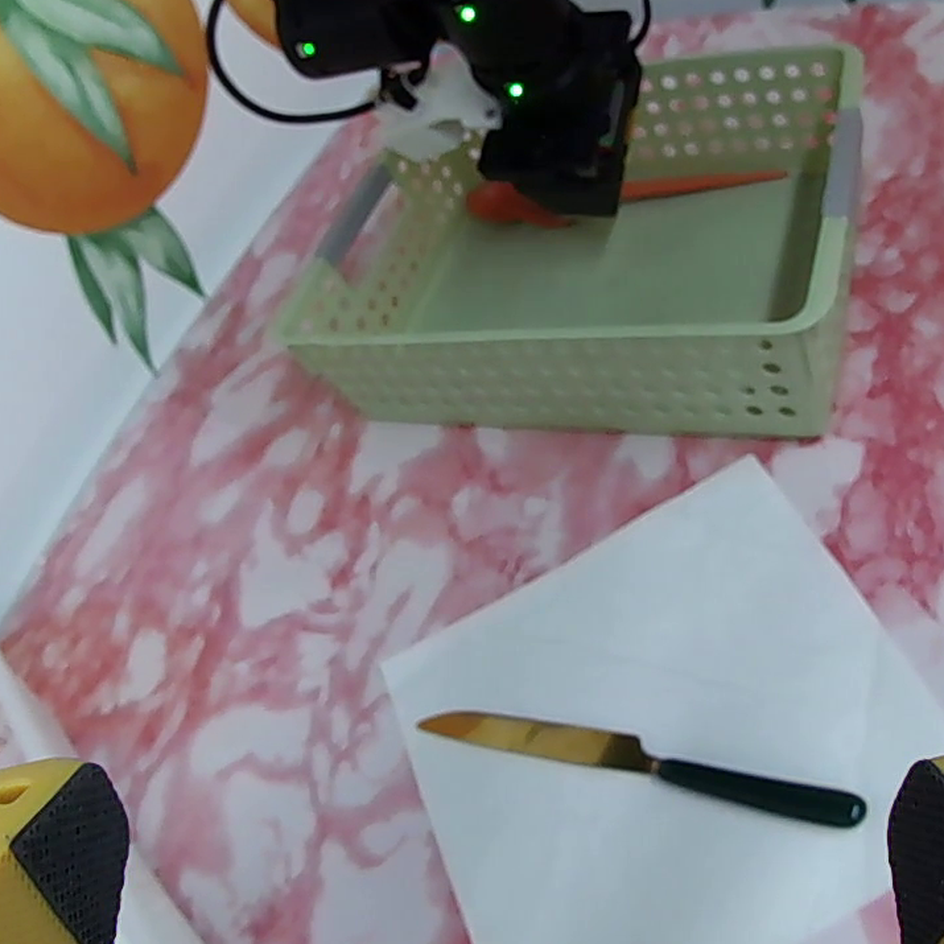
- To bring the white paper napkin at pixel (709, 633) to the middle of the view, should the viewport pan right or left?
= right
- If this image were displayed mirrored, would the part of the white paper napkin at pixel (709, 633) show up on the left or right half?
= left
